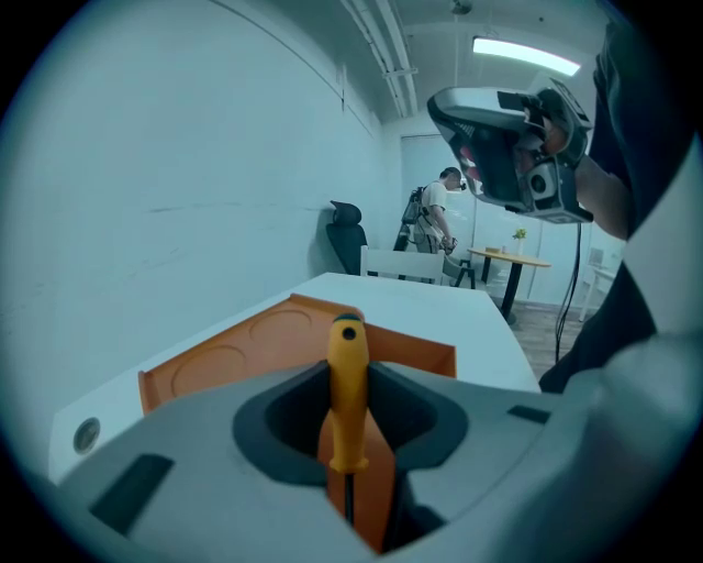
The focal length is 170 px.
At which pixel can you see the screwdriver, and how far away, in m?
(348, 385), 0.091 m

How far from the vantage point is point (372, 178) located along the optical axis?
1.808m

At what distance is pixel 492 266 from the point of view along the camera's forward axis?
1864 mm

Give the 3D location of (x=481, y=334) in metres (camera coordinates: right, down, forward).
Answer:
(0.257, 0.106, 0.264)

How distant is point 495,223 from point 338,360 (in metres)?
2.821

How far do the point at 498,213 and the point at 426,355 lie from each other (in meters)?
2.746

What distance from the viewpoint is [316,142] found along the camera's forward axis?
87.7cm

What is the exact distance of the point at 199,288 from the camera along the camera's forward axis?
1.478 ft

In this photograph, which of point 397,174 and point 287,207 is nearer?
point 287,207

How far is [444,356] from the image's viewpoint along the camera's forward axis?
174 mm

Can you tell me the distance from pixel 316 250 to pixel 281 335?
89.0 cm

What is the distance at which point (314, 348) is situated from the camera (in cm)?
16.8

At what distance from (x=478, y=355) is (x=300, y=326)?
0.930 feet

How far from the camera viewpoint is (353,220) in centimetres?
114.1

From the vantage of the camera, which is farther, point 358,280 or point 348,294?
point 358,280

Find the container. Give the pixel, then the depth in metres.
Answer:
[221,368], 0.130 metres

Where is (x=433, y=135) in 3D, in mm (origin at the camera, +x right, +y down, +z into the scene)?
(1226, -2120, 1809)

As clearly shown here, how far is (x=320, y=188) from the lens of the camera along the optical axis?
985 mm

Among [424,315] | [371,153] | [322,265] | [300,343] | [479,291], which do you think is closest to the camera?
[300,343]

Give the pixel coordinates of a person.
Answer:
(441,209)
